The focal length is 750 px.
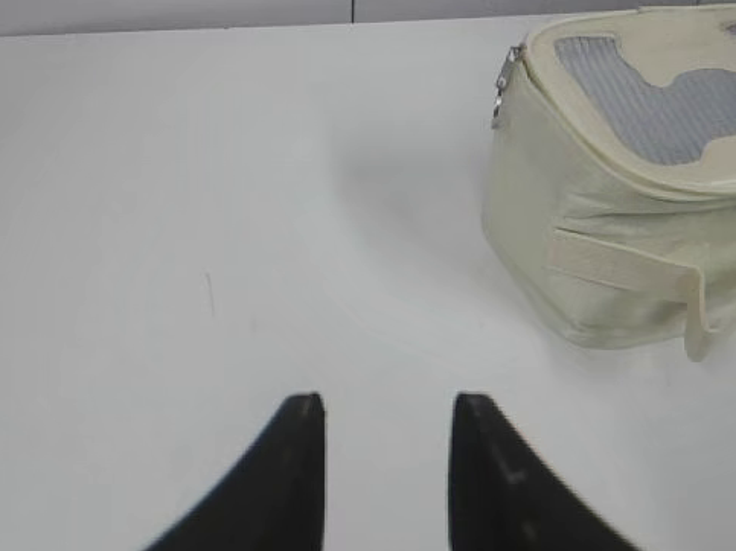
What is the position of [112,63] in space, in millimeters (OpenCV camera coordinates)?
(-212, -176, 618)

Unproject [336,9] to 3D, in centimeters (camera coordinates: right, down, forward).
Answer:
(-2.9, -24.0, 66.8)

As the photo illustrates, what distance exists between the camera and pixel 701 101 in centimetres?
36.5

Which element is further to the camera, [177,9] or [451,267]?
[177,9]

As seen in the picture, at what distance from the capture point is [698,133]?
13.71 inches

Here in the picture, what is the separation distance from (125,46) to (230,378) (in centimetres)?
35.6

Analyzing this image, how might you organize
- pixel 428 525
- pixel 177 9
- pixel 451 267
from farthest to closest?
pixel 177 9 > pixel 451 267 > pixel 428 525

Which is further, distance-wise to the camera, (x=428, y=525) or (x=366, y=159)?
(x=366, y=159)

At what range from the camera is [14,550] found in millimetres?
357

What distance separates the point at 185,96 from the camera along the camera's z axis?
0.593 m

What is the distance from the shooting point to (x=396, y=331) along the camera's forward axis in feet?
1.468

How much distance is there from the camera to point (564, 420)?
1.352 feet

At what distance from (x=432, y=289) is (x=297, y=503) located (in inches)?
15.08

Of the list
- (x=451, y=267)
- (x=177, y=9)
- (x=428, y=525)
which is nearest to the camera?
(x=428, y=525)

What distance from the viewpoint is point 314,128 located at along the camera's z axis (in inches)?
22.57

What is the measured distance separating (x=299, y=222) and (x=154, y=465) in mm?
187

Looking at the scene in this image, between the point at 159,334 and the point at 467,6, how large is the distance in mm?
431

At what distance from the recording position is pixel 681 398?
0.425 metres

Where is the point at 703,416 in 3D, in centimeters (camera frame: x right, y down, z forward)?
(18.5, 7.8, 41.8)

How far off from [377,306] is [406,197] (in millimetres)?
103

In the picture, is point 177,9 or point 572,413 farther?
point 177,9

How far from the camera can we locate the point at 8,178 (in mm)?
522

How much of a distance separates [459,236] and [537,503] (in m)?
0.422
